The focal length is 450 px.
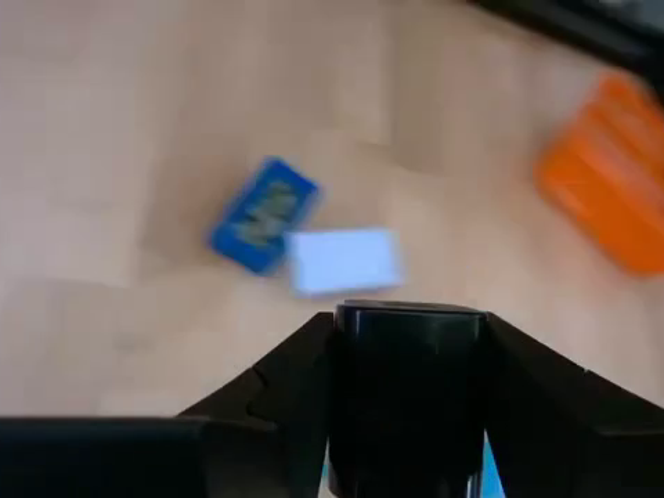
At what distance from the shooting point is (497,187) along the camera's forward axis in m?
0.34

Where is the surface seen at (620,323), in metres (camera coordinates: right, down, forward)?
(0.228, 0.058, 0.337)

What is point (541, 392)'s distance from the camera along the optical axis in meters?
0.07

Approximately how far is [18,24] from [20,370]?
0.617 ft

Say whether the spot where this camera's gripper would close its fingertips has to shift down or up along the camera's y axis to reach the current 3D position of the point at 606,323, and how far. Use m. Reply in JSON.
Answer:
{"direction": "down", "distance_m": 0.037}

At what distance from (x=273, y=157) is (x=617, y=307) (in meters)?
0.29

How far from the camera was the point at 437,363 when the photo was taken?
85mm

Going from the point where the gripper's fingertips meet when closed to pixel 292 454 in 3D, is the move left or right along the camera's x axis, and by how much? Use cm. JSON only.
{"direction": "left", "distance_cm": 2.2}

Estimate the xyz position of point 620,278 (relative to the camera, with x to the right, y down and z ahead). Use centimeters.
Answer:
(24.0, 2.5, 35.6)

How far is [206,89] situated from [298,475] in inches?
10.38

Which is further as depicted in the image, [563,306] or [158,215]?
[563,306]

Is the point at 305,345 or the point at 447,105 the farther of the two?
the point at 447,105

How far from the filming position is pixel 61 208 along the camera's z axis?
8.95 inches

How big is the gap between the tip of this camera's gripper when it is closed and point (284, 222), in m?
0.15

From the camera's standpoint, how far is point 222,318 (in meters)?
0.23

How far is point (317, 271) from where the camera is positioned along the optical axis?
0.807 ft

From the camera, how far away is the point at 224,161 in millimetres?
268

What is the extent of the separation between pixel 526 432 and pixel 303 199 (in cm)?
20.2

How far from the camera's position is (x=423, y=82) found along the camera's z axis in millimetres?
357

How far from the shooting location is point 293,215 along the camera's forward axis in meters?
0.25

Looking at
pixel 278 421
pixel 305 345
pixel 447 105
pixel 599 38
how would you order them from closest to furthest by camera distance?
pixel 278 421, pixel 305 345, pixel 447 105, pixel 599 38

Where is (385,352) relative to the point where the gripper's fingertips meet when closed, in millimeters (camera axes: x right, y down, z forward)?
(-7, 0, -23)

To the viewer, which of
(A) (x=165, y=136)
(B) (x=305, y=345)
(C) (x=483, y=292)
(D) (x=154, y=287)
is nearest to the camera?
(B) (x=305, y=345)

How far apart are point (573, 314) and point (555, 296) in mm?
19

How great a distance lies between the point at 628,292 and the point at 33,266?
0.41 m

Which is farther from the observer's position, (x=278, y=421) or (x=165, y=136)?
(x=165, y=136)

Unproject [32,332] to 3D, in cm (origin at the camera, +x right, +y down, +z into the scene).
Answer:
(-13.2, 3.7, 20.4)
